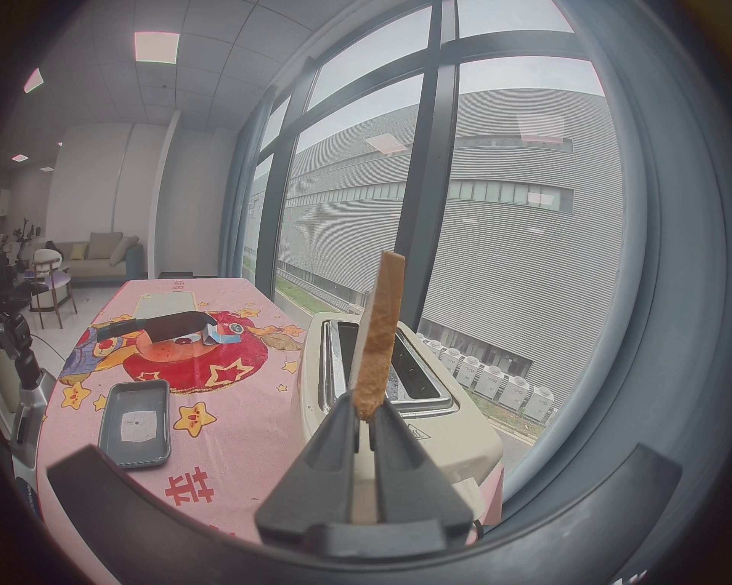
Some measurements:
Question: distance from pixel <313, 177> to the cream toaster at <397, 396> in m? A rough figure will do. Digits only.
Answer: 1.5

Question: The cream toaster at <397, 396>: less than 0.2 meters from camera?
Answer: Yes.

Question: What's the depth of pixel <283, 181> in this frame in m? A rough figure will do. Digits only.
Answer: 1.6

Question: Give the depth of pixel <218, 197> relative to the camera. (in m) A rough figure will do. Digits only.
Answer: 2.9

